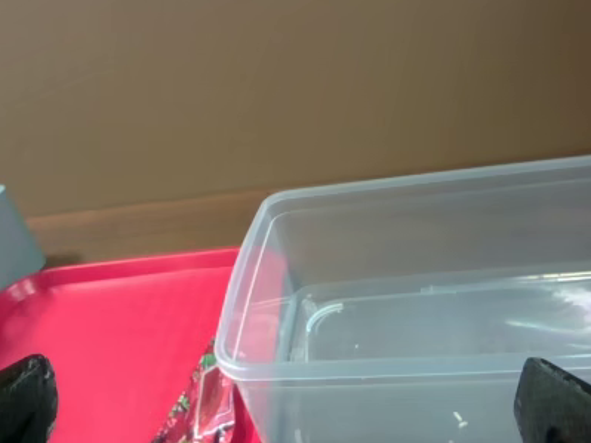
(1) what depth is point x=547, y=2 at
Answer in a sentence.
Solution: In this image, the depth of point x=547, y=2 is roughly 49.6 centimetres.
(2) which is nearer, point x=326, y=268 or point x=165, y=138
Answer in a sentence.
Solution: Comparing point x=326, y=268 with point x=165, y=138, the nearer to the camera is point x=326, y=268.
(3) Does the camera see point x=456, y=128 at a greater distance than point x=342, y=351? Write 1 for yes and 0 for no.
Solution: 1
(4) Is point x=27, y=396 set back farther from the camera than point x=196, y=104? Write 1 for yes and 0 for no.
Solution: 0
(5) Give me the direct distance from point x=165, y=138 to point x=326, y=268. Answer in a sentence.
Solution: Measured in 3D, the distance from point x=165, y=138 to point x=326, y=268 is 32.5 centimetres.
